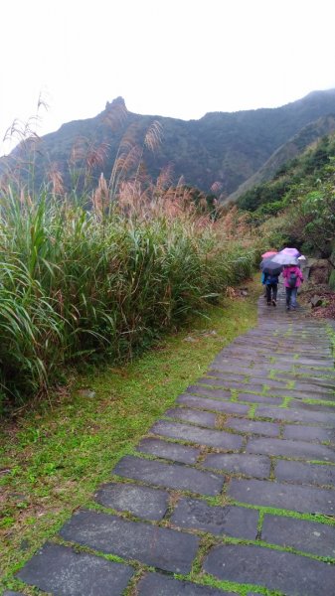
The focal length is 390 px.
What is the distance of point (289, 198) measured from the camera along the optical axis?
15859 mm

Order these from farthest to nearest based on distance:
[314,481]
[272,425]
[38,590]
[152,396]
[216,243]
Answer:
1. [216,243]
2. [152,396]
3. [272,425]
4. [314,481]
5. [38,590]

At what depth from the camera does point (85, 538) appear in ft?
4.36

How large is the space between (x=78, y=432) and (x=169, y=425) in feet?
1.62

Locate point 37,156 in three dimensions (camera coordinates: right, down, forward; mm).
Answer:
(-1056, -1149, 3186)

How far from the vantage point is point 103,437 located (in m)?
2.05

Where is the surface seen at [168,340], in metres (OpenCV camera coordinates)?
(0.01, 0.42, 3.92)

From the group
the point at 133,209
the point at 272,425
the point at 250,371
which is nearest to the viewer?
the point at 272,425

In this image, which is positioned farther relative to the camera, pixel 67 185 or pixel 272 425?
pixel 67 185

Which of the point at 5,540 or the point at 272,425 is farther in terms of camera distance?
the point at 272,425

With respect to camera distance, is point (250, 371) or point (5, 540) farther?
point (250, 371)

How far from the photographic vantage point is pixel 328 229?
26.3 feet

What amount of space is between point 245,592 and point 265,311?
232 inches

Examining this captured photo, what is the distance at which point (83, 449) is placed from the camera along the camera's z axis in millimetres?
1925

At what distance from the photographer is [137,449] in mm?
1917

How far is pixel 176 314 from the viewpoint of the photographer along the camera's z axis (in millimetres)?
4277

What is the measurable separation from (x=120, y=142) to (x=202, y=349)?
2.16 meters

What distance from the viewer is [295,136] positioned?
142ft

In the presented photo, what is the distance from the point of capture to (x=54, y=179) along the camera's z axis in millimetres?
3174

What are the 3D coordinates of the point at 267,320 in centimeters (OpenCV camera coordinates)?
(152, 34, 593)

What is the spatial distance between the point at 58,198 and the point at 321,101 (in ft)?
269

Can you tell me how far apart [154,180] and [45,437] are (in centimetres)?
447

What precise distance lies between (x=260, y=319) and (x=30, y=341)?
14.4ft
